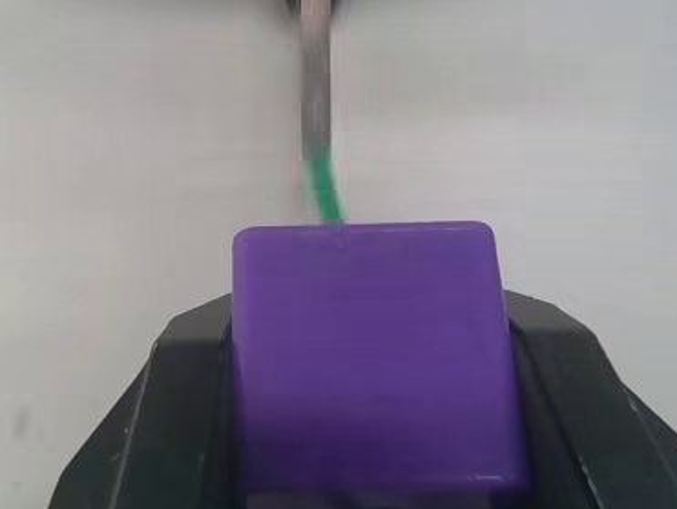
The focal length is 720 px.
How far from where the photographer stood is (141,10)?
125mm

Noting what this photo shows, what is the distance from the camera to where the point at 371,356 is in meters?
0.072

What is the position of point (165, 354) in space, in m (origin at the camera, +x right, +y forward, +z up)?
(-0.018, 0.072, -0.010)

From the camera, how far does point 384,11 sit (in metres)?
0.126

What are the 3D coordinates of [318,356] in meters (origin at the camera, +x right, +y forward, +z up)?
(-0.002, 0.072, -0.010)

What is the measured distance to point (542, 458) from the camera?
0.218ft

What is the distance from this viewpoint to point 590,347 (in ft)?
0.242

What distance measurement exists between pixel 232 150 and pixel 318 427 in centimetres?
5.3

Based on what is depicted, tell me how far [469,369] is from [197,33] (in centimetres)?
7.9

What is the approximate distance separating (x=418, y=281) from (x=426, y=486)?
21 mm

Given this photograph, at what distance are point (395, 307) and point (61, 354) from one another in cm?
4.7

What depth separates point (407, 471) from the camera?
68 millimetres

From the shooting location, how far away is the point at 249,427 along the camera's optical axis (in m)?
0.070

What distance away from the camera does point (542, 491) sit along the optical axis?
0.217 ft

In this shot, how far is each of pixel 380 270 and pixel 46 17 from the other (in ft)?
0.279

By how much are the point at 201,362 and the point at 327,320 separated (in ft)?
0.044

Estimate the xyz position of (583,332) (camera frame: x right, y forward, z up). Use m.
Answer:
(0.025, 0.076, -0.008)

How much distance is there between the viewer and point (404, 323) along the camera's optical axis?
0.244 ft
